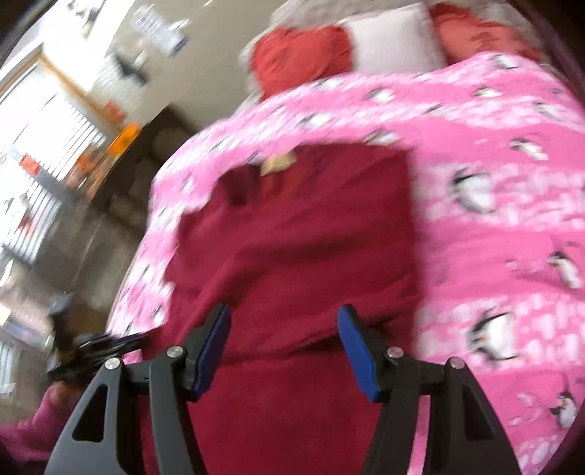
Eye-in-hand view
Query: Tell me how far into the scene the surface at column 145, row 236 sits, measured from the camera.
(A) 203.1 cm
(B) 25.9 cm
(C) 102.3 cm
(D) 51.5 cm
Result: D
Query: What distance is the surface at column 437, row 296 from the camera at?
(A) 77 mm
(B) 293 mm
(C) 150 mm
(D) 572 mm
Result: C
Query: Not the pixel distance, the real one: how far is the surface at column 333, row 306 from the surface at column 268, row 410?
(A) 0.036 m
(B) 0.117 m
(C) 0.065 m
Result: B
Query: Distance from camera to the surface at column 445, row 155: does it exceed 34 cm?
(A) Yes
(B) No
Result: B
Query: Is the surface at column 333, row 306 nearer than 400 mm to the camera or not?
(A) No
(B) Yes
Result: B
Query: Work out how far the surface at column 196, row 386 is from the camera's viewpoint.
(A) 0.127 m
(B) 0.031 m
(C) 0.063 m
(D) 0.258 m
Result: C
